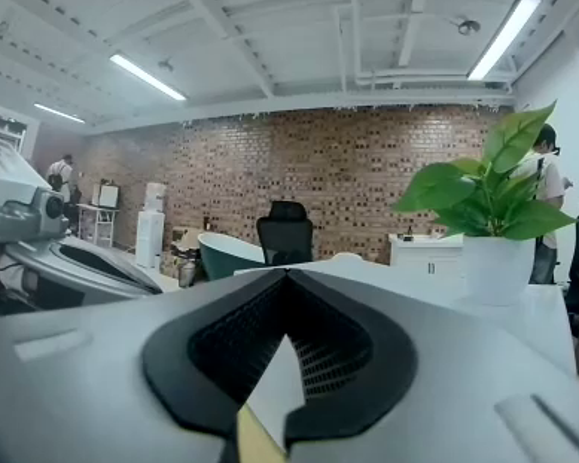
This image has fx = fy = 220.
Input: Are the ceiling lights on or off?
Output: The ceiling lights are on.
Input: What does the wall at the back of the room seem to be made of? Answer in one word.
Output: Brick
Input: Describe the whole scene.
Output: This is a wide-angle view of a bright room with a patterned back wall, a white ceiling and long strip lights. A white table with a leafy plant in a white pot is on the right, a black office chair and a bathtub-like shape are in the middle, and part of a robotic device is on the left. Two people stand in the background, one on each side, and a dark gripper fills the foreground.
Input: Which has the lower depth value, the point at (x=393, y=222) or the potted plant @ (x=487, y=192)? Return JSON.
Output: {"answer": "potted plant @ (x=487, y=192)"}
